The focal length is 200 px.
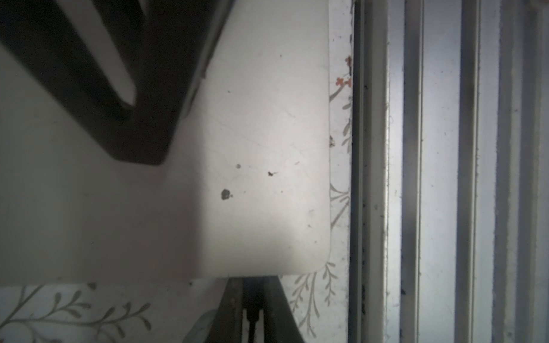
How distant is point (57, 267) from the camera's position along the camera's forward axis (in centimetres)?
7.8

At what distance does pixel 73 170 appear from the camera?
0.077m

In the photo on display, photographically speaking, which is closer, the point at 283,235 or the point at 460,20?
the point at 283,235

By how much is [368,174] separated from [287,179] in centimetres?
5.2

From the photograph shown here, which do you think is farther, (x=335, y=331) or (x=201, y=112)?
(x=335, y=331)

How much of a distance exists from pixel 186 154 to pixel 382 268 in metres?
0.113

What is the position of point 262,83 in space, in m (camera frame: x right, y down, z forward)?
(-0.006, -0.036, 0.086)

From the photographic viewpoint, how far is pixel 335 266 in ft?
0.352

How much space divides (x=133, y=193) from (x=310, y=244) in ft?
0.260

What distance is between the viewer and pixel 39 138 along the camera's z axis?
0.075m

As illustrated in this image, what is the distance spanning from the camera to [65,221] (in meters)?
0.077

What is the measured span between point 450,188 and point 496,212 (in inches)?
1.15

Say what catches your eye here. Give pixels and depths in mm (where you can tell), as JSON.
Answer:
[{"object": "floral table cover", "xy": [64, 311], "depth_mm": 90}, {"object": "charger plug", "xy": [253, 296], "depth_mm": 74}, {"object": "black cable", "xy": [250, 332]}]

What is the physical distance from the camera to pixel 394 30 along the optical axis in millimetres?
106

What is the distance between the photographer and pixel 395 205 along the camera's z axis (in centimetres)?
11.0

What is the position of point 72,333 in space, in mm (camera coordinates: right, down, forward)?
(-99, 75, 90)

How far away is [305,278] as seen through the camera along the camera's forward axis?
0.105 metres
